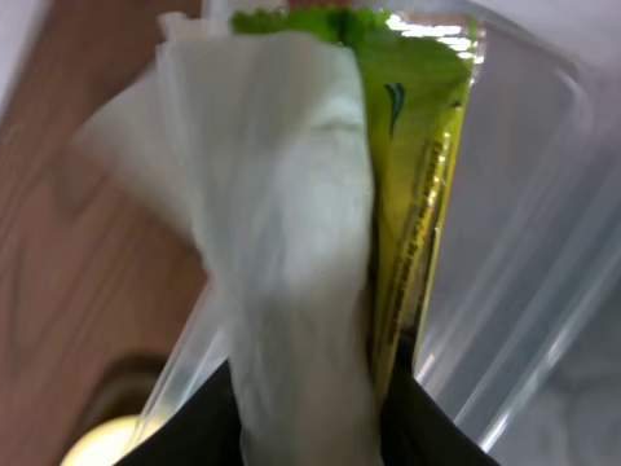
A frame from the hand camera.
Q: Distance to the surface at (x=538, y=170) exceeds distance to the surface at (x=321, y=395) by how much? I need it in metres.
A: 0.171 metres
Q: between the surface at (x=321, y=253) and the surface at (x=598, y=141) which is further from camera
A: the surface at (x=598, y=141)
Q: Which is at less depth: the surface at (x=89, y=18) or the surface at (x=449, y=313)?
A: the surface at (x=449, y=313)
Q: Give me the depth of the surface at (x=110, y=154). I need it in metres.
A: 0.307 metres
